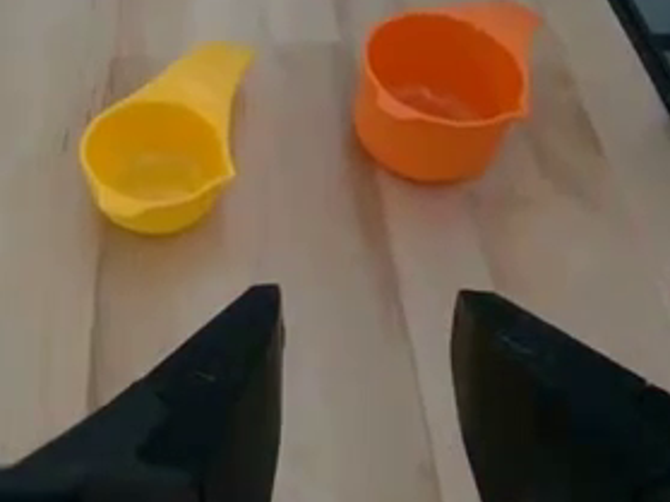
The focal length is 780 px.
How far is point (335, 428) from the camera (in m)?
0.317
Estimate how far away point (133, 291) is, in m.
0.344
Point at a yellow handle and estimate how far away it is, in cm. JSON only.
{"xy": [198, 80], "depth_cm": 38.8}
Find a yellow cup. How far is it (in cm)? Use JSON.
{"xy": [154, 159], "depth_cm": 38.3}
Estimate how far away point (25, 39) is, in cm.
43.5
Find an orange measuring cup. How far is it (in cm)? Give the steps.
Location: (443, 66)
Edge pixels: (431, 180), (454, 6)
Size in the image = sqrt((454 - 431)**2 + (180 - 6)**2) = 176 px
Physical size ~ 9.6 cm
Depth = focal length * physical size / size in the image = 780 * 9.6 / 176 = 42.5 cm
